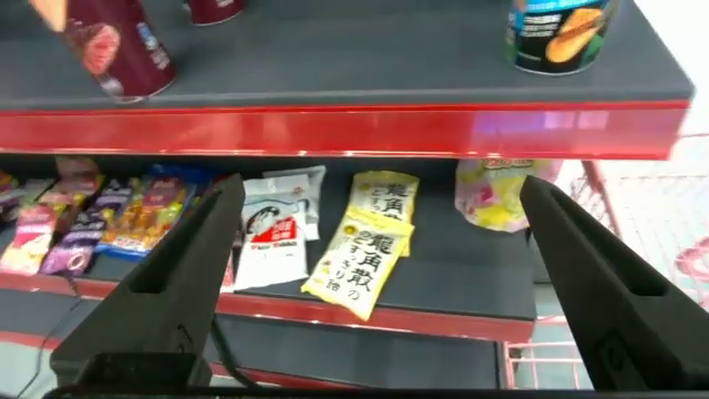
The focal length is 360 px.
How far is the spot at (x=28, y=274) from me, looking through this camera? Approximately 75.3 cm
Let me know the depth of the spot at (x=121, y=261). Approximately 72.7 cm
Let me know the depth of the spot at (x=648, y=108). Approximately 23.3 cm
